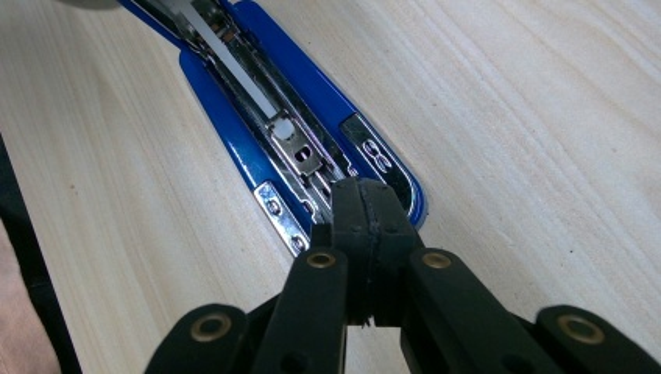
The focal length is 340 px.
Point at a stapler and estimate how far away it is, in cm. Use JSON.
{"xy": [301, 141], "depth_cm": 13.9}
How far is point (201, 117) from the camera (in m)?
0.166
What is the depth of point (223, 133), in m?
0.149
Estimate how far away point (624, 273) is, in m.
0.117
